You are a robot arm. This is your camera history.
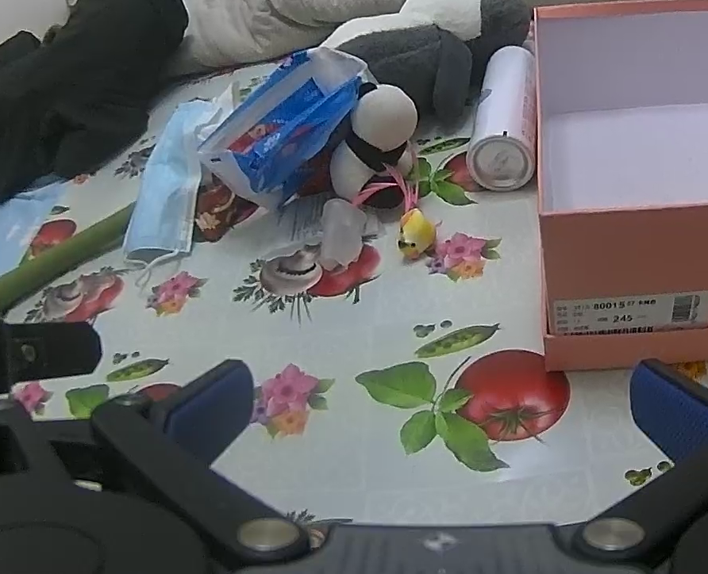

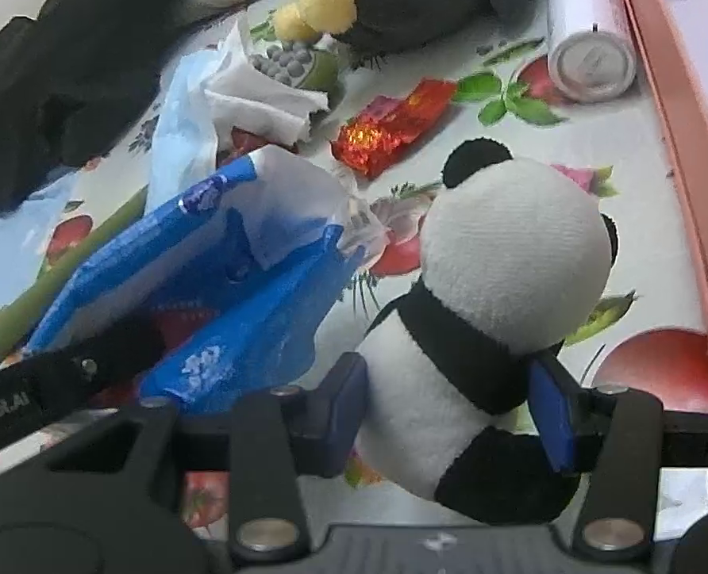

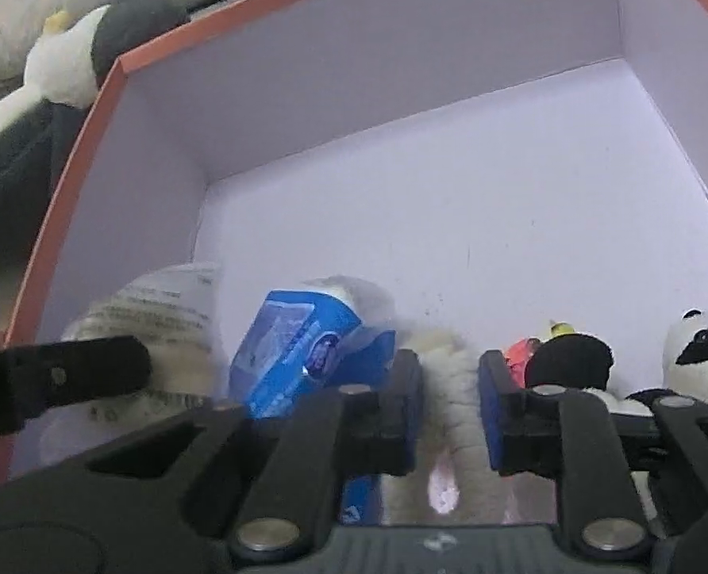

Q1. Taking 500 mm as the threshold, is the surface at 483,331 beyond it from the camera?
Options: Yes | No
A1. No

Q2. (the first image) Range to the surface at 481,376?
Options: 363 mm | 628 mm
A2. 363 mm

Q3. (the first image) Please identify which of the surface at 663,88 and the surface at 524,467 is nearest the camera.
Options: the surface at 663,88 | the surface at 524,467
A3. the surface at 524,467

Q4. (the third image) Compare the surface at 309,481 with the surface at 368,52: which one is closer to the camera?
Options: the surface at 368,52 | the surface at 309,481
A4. the surface at 309,481

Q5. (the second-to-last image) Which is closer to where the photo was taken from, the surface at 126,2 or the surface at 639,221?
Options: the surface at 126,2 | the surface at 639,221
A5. the surface at 639,221

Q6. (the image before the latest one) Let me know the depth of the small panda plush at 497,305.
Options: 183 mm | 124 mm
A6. 124 mm

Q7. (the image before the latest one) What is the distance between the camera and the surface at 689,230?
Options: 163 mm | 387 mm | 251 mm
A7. 251 mm

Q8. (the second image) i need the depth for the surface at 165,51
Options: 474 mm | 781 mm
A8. 781 mm

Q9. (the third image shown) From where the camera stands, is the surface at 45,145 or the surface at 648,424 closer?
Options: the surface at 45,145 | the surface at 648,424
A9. the surface at 648,424

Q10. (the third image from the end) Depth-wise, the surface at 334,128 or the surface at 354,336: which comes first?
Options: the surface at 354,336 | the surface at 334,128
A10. the surface at 354,336

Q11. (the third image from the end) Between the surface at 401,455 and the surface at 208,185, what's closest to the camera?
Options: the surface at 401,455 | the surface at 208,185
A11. the surface at 401,455

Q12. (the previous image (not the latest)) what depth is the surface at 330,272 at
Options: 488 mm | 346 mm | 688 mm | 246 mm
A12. 246 mm

